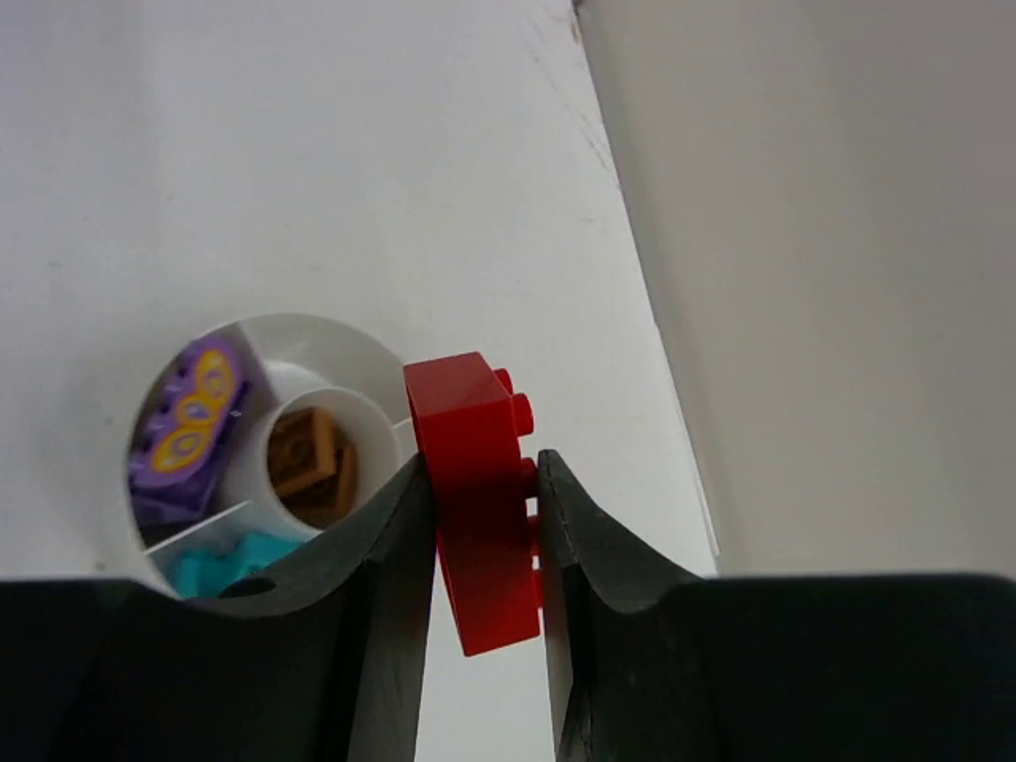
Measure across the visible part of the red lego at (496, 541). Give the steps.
True size: about 6.9 cm
Opposite edges: (460, 356), (516, 641)
Size in the image = sqrt((516 - 460)^2 + (641 - 356)^2) = 290 px
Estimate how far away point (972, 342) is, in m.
0.463
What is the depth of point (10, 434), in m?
0.287
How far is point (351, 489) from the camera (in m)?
0.290
